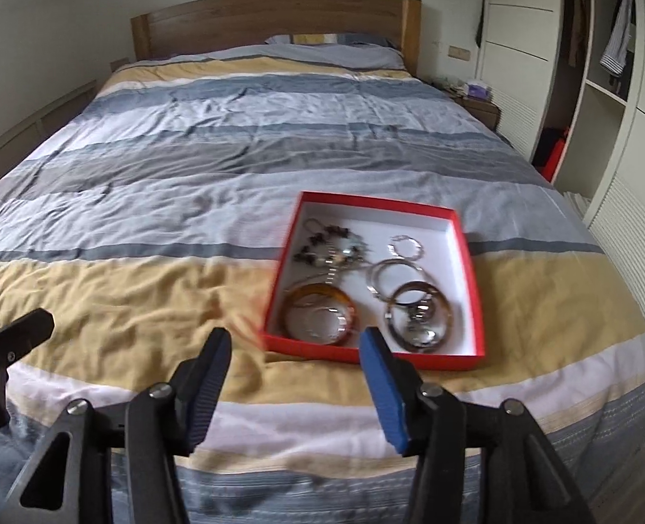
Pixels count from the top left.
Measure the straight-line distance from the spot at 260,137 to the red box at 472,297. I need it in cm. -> About 52.8 cm
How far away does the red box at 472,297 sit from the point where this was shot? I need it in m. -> About 0.280 m
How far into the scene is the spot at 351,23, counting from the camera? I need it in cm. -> About 134.9 cm
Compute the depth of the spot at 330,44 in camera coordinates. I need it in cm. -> About 128.9 cm
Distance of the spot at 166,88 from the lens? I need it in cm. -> About 103.4 cm
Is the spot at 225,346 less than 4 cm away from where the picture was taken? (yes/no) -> No
